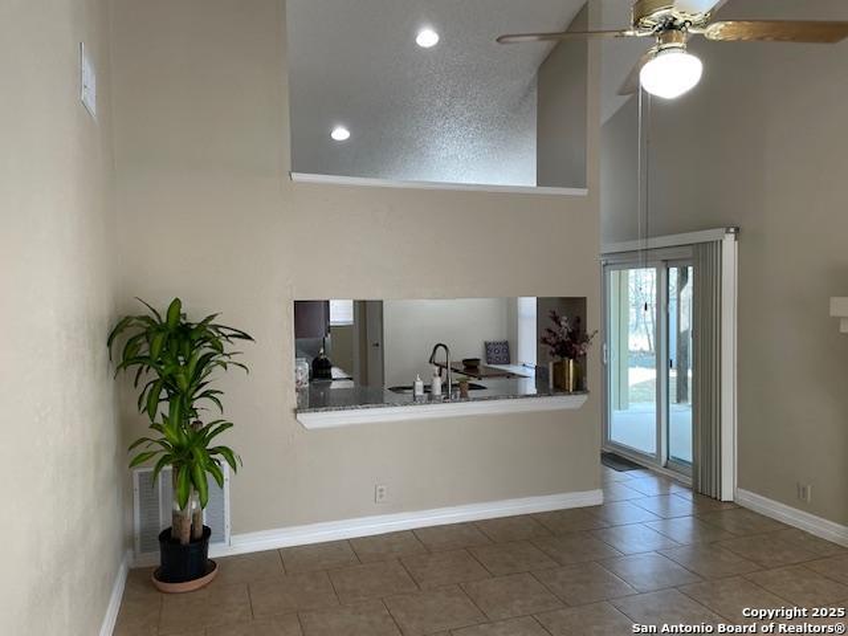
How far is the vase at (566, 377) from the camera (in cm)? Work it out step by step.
Endpoints: (565, 358), (565, 392)
True span: about 25.1 cm
Span in pixels = 392 - 358 = 34 px
Focal length: about 640 px
Depth = focal length * true span / span in pixels = 640 * 25.1 / 34 = 472.5 cm
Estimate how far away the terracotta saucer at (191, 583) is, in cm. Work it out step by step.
Endpoints: (153, 583), (217, 571)
True span: about 34.6 cm
Span in pixels = sqrt((217 - 153)^2 + (583 - 571)^2) = 65 px
Depth = focal length * true span / span in pixels = 640 * 34.6 / 65 = 340.7 cm
